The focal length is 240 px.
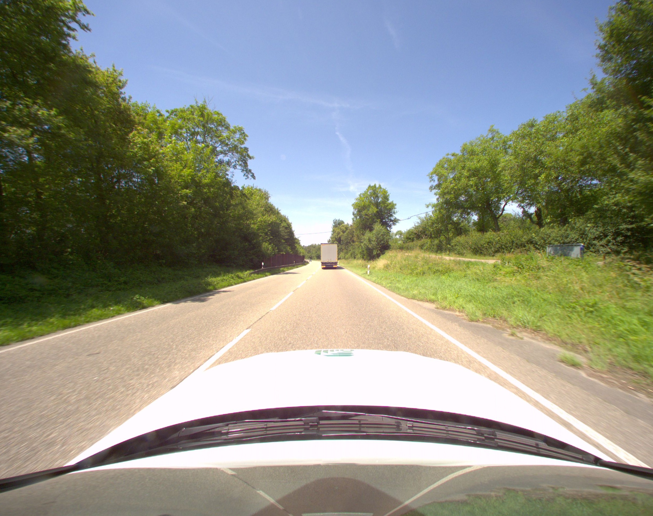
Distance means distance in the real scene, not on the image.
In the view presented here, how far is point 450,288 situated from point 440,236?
3439cm

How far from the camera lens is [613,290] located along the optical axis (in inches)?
219

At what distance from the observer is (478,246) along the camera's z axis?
24175mm

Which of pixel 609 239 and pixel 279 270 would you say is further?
pixel 279 270

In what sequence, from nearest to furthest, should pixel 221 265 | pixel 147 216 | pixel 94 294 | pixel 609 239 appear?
pixel 94 294, pixel 147 216, pixel 609 239, pixel 221 265

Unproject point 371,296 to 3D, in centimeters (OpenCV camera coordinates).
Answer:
(162, 157, 972)

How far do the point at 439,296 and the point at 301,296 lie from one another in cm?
523

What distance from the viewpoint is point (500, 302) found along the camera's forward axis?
21.5ft

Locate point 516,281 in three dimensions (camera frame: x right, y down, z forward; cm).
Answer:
(579, 78, 763)

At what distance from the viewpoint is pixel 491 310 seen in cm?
620

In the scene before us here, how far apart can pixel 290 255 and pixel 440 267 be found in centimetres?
4412

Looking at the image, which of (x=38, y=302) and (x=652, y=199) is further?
(x=38, y=302)

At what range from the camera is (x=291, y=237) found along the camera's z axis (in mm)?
67112

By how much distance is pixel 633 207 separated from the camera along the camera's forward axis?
6202mm

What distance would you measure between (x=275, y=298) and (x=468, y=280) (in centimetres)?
754

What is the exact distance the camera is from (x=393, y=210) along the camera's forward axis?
48.6m

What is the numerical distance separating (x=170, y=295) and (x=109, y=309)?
2.89 metres

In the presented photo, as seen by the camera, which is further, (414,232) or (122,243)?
(414,232)

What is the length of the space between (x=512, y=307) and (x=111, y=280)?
15.0 m

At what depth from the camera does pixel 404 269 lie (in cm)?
2042

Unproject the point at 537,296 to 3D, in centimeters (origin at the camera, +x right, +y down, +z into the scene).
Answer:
(545, 104, 645)

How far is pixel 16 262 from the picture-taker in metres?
8.01

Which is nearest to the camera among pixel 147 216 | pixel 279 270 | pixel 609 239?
pixel 147 216
